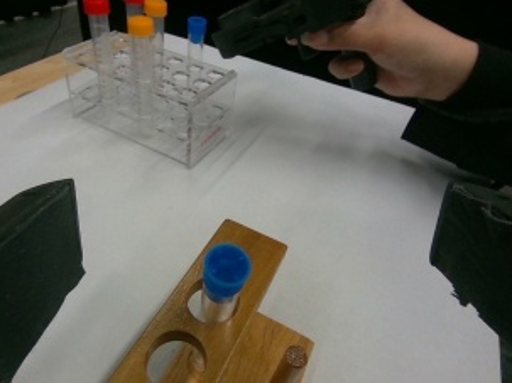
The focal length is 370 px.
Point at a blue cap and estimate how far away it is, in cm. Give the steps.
Position in the image: (227, 260)
Edges: (227, 243), (227, 297)
Size in the image = 297 - 243 = 54 px
Physical size ≈ 1.8 cm
Distance = focal length · physical size / size in the image = 370 · 1.8 / 54 = 12.3 cm
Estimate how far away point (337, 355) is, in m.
0.229
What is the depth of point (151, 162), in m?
0.355
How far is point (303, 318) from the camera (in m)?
0.247
